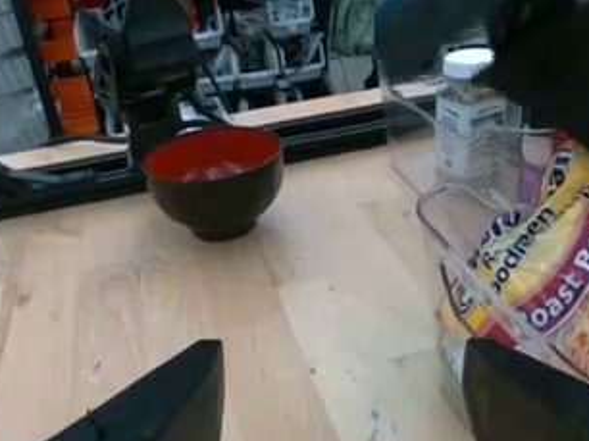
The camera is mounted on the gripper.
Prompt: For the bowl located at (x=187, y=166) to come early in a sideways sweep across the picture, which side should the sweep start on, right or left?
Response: left

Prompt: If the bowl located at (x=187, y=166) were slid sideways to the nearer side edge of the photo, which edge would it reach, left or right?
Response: left

